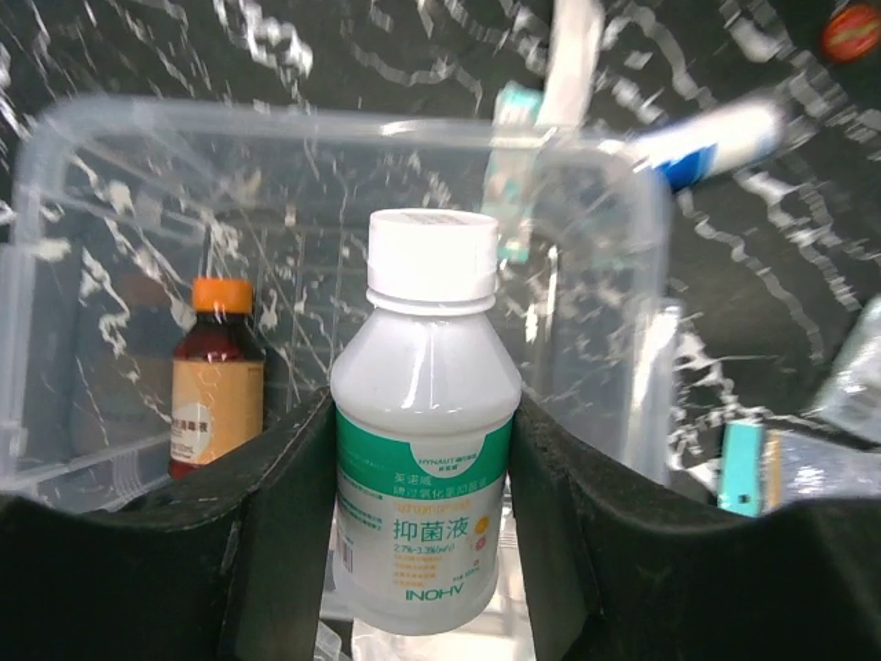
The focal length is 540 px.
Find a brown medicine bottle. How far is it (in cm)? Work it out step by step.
Location: (218, 358)
Endpoints: (174, 377), (262, 380)
Size in the image = sqrt((262 - 174)^2 + (380 - 377)^2) = 88 px
Actual size ≈ 4.0 cm
Depth = focal length * actual size / size in the image = 540 * 4.0 / 88 = 24.5 cm
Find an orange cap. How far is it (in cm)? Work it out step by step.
Location: (215, 295)
Endpoints: (192, 294), (250, 297)
Size in the image = sqrt((250 - 192)^2 + (297 - 294)^2) = 58 px
Actual size ≈ 2.7 cm
Depth = focal length * actual size / size in the image = 540 * 2.7 / 58 = 25.1 cm
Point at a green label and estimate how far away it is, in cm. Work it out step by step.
Location: (445, 468)
Endpoints: (338, 452), (505, 463)
Size in the image = sqrt((505 - 338)^2 + (463 - 452)^2) = 167 px
Actual size ≈ 3.9 cm
Depth = focal length * actual size / size in the image = 540 * 3.9 / 167 = 12.6 cm
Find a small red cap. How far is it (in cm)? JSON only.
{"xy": [851, 33], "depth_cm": 28.3}
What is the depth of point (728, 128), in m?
0.26
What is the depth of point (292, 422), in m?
0.12
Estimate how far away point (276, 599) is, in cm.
8.4
